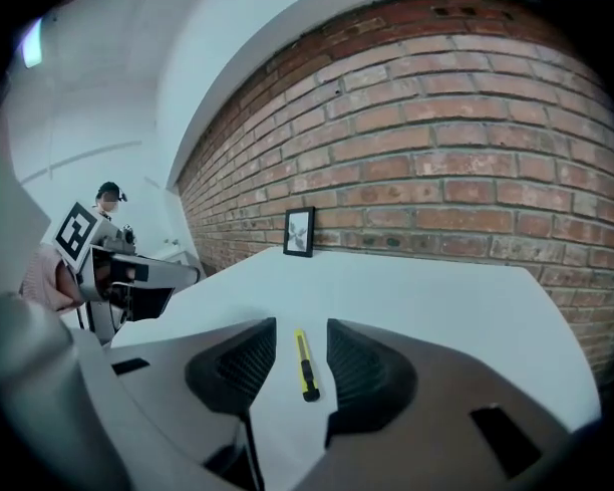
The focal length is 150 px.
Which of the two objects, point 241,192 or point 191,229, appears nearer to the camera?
point 241,192

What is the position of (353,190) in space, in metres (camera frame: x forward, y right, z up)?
(0.363, 0.118, 0.140)

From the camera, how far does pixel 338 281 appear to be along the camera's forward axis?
31.0cm

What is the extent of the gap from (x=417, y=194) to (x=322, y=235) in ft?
0.92

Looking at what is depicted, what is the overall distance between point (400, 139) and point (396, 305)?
1.090ft

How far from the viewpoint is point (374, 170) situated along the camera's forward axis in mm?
315

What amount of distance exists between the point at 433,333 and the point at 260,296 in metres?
0.31

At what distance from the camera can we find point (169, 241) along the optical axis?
4.520 feet

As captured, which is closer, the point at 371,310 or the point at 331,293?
the point at 371,310

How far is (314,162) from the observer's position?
0.40 meters

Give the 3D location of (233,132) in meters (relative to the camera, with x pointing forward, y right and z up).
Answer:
(0.549, -0.330, 0.516)

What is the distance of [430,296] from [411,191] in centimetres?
21.8

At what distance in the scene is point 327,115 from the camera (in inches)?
12.76

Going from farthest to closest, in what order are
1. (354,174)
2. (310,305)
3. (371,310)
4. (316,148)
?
(316,148) > (354,174) > (310,305) > (371,310)

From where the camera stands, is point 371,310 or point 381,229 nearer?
point 371,310

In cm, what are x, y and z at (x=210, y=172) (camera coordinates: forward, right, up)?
(78.2, -59.3, 45.5)

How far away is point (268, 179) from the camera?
0.52 meters

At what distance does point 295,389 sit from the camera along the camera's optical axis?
0.409 feet

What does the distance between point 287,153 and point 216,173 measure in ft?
1.83

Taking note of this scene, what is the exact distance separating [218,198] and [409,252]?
38.18 inches

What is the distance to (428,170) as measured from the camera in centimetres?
24.7

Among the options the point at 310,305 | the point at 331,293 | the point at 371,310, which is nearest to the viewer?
the point at 371,310

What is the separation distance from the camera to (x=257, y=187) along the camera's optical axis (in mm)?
571
